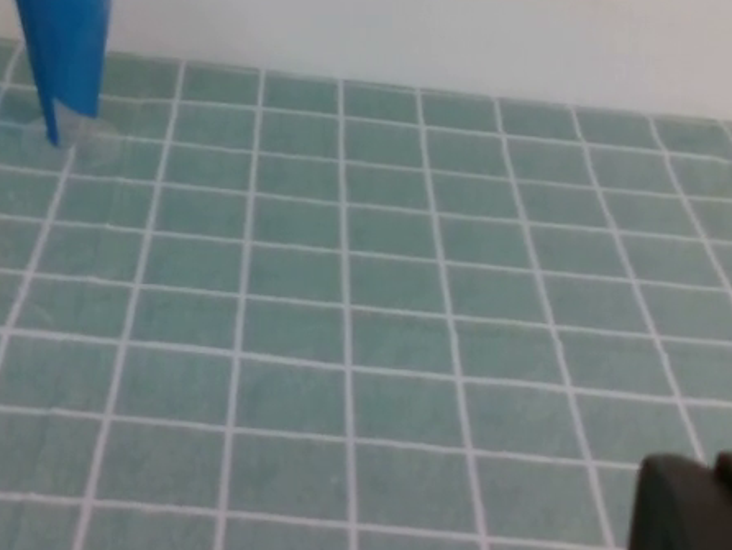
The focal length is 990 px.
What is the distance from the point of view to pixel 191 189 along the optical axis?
526 mm

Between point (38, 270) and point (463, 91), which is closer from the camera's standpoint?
point (38, 270)

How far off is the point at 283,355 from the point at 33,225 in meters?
0.145

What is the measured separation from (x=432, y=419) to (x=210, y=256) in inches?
5.45

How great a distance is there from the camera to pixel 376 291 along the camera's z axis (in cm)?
49.4

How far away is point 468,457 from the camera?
43.0cm

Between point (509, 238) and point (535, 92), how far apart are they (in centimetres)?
14.7

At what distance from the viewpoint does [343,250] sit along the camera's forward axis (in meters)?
0.513

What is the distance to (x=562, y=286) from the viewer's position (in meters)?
0.524

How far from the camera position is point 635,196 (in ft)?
1.952

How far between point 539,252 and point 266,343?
16.9cm

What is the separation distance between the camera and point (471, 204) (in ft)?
1.842

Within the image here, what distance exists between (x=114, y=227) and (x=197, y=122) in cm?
10.7

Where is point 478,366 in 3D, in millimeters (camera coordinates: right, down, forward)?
(52, 43, 470)

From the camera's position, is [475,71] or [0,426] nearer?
[0,426]

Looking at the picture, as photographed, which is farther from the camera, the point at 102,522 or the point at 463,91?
the point at 463,91

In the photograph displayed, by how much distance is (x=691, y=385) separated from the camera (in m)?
0.488

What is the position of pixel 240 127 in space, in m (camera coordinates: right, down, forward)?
(-0.074, -0.087, 0.576)

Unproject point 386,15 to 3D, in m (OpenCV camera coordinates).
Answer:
(0.012, -0.158, 0.602)

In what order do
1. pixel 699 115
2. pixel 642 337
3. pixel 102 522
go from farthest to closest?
pixel 699 115 → pixel 642 337 → pixel 102 522

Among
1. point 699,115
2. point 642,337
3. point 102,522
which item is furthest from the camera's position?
point 699,115

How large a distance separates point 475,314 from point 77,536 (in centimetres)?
22.0

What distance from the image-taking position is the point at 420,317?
19.15 inches
